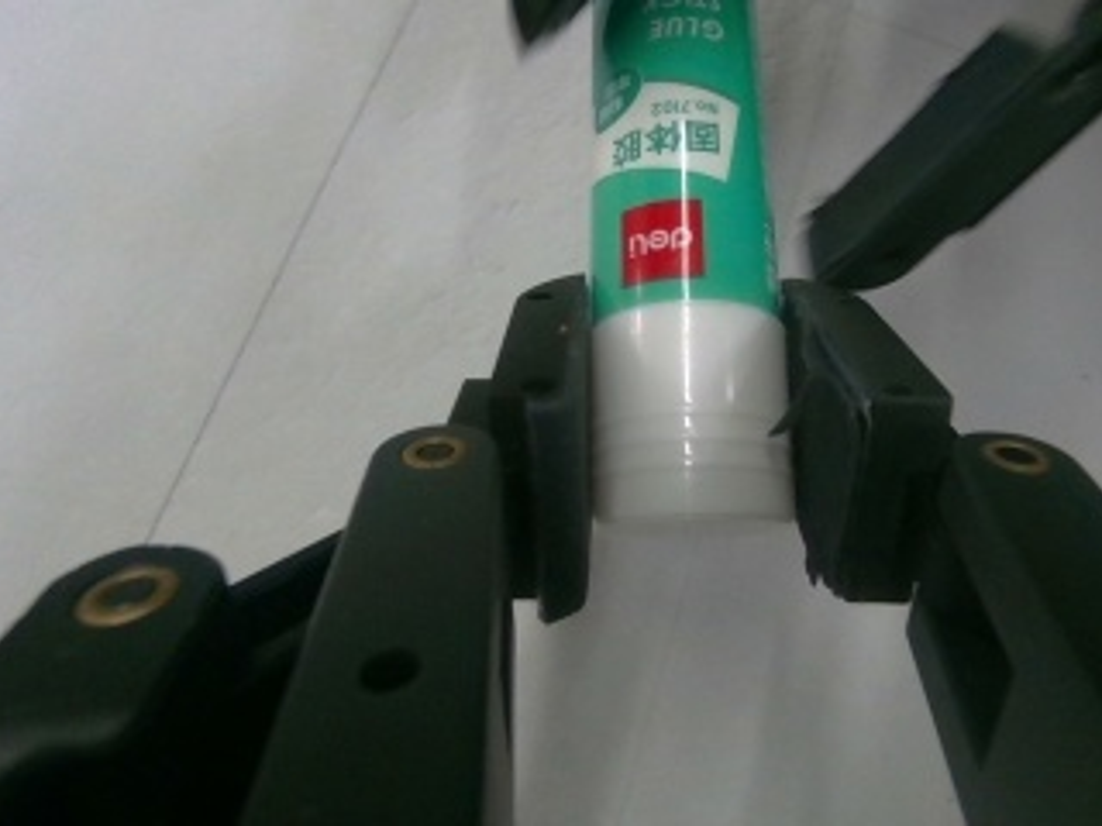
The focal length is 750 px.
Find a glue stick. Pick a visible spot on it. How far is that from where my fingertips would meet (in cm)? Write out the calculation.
Where the fingertips would meet: pixel (667, 381), depth ≈ 10.8 cm
Glue stick: pixel (690, 462), depth ≈ 7.7 cm
Forward = object depth - fingertip depth = 7.7 - 10.8 = -3.1 cm
Right of the fingertips ≈ 0.1 cm
Down from the fingertips ≈ 1.0 cm
Straight-line distance = sqrt(forward^2 + right^2 + down^2) = sqrt((-3.1)^2 + 0.1^2 + 1.0^2) = 3.3 cm
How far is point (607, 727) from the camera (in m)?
0.129
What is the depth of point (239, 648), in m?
0.062
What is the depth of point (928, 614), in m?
0.077
